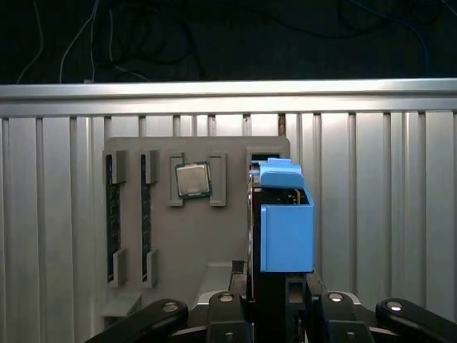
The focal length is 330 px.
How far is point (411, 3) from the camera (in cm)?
118.9
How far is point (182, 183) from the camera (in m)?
0.352
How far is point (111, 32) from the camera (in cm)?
119.7
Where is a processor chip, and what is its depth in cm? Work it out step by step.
Position in the image: (193, 177)
Edges: (192, 163), (195, 196)
Size in the image = sqrt((195 - 192)**2 + (196 - 163)**2) = 33 px
Physical size ~ 3.6 cm
Distance from the camera = focal length * physical size / size in the image = 330 * 3.6 / 33 = 36.0 cm
